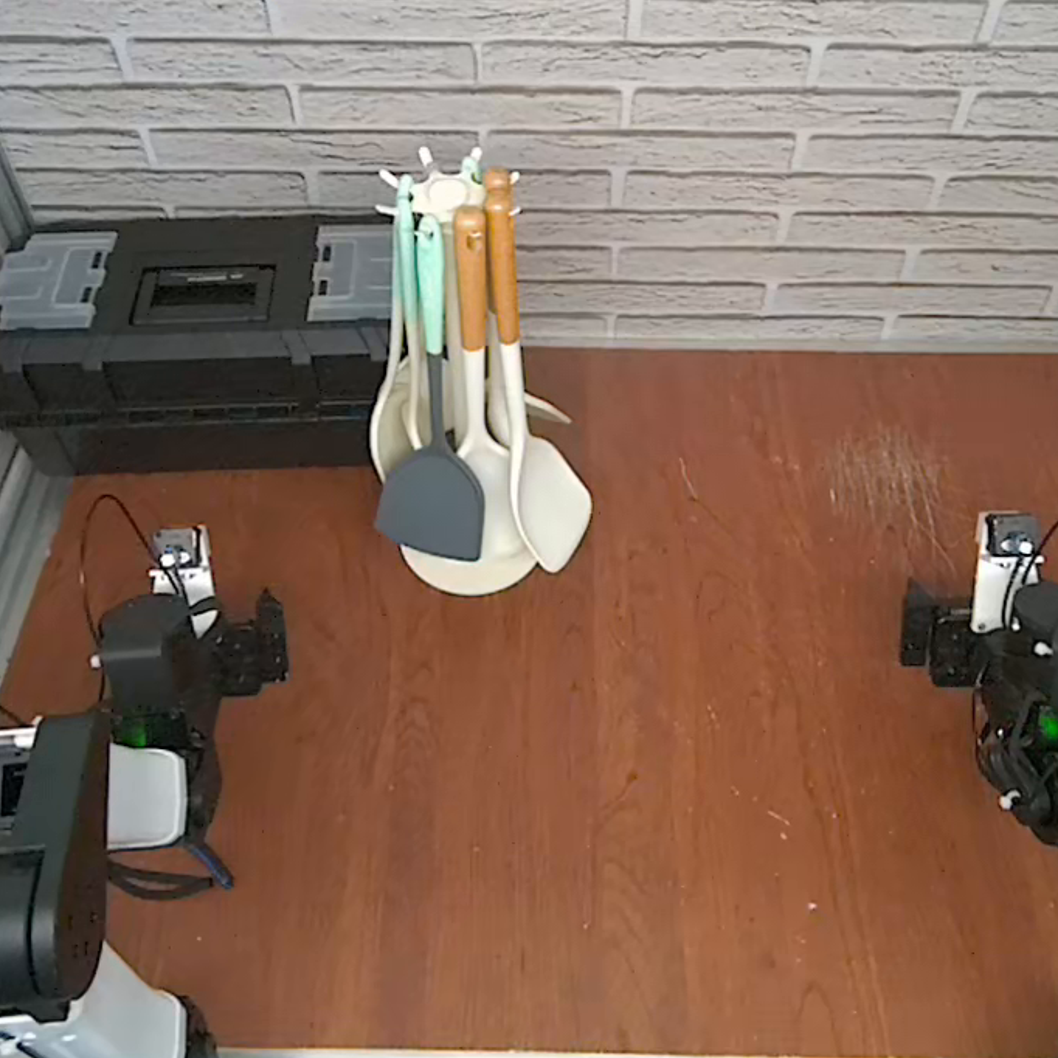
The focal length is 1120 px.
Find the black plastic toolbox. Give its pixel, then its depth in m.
(104, 346), 0.985 m
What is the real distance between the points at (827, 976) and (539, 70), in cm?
79.0
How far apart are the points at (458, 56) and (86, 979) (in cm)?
79.2
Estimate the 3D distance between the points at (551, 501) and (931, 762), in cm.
38.3
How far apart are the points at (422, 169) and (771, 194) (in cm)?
47.2
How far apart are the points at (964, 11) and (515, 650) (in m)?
0.680
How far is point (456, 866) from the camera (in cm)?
87.8
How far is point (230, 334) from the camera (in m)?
0.997
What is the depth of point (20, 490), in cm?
115.8
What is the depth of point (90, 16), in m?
0.978
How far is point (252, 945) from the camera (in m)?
0.840
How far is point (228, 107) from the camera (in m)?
1.047
